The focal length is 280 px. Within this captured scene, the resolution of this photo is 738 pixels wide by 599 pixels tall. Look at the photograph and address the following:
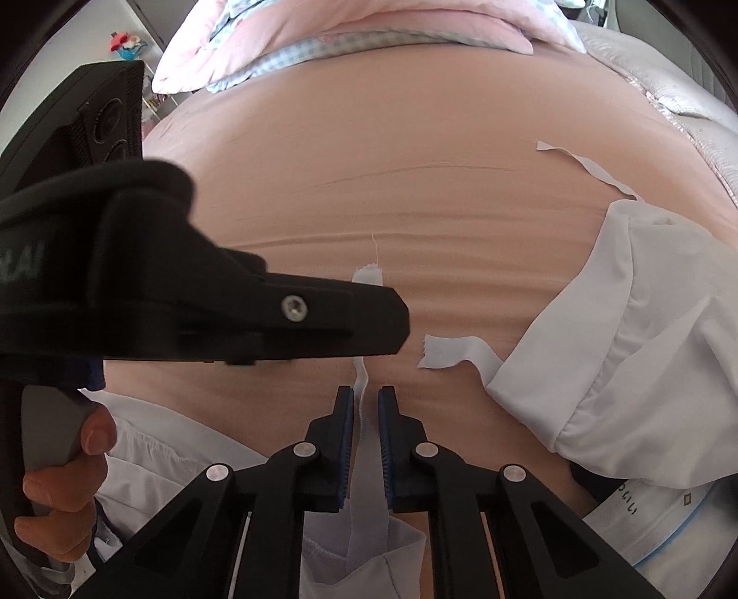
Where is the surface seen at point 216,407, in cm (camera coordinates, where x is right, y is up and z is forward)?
(-9.0, -5.1, 14.5)

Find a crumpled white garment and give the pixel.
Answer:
[645,367]

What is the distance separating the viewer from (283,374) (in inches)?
5.58

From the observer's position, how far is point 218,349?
6.1cm

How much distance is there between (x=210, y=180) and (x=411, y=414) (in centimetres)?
32.6

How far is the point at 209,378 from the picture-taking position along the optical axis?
0.505 feet

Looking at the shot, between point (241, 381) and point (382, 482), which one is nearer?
point (382, 482)

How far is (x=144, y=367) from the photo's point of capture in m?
0.177

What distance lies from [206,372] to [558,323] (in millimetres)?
195

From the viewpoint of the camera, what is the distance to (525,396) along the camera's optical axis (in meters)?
0.095

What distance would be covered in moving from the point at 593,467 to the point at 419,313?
104 mm

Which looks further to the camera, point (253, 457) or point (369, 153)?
point (369, 153)

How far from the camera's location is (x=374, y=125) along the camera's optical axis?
0.717 ft

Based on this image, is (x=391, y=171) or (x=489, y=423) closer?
(x=489, y=423)

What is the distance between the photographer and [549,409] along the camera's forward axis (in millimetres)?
84

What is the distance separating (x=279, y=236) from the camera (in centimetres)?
18.5

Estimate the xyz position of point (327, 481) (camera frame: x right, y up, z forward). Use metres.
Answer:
(-0.011, -0.043, 0.067)

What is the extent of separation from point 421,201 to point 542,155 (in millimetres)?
110
